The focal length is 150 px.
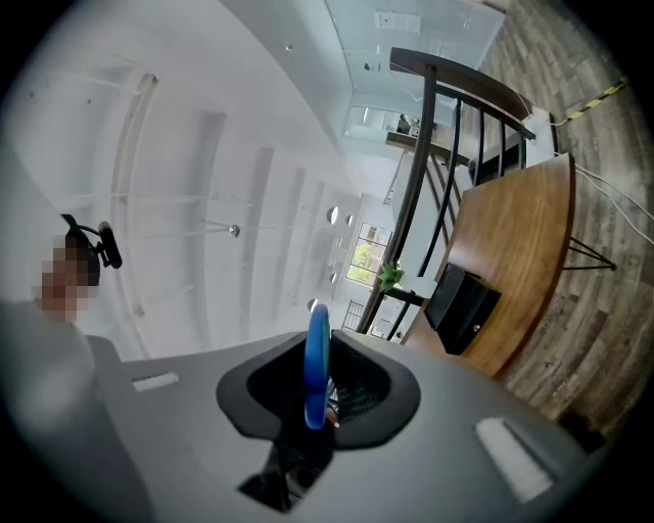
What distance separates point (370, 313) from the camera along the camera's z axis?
3.317 feet

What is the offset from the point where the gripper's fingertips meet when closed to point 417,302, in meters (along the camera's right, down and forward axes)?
(0.611, 0.230, 0.790)

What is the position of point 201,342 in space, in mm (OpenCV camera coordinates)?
(-2855, 1957, 2818)

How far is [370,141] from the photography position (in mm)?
2999

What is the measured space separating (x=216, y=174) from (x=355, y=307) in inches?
273.12

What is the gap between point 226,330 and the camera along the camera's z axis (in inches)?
136.47

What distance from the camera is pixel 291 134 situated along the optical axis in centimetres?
221.1

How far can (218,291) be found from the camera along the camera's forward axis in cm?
300.3

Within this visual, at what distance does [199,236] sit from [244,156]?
1749 millimetres

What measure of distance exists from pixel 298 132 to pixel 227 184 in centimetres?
158.9

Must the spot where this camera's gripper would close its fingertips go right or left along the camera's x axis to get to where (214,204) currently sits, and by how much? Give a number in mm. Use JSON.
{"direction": "left", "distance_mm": 1960}

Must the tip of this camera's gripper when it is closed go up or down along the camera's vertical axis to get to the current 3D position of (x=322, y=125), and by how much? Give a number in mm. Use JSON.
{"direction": "up", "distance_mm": 2061}

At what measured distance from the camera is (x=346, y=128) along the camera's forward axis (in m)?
3.177

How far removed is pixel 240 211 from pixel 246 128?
163.7 centimetres

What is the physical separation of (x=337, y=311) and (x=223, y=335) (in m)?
5.070

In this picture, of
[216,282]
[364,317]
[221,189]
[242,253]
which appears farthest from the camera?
[242,253]

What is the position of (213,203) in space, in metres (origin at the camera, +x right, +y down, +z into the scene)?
(-1.969, -0.987, 2.335)

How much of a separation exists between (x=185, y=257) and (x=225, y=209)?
3.777ft

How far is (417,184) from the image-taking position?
2.535 ft

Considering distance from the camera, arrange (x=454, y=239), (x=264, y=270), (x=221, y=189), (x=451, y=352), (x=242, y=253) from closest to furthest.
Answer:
(x=451, y=352), (x=454, y=239), (x=221, y=189), (x=242, y=253), (x=264, y=270)

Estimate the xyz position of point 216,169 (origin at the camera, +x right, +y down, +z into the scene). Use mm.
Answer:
(-1822, -1528, 2098)

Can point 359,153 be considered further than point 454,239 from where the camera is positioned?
Yes

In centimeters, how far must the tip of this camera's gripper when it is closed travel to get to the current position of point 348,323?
745.2

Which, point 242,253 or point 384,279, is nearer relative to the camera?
point 384,279

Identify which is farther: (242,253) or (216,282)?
(242,253)

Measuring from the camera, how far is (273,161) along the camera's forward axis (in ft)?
10.697

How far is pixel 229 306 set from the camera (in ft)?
11.264
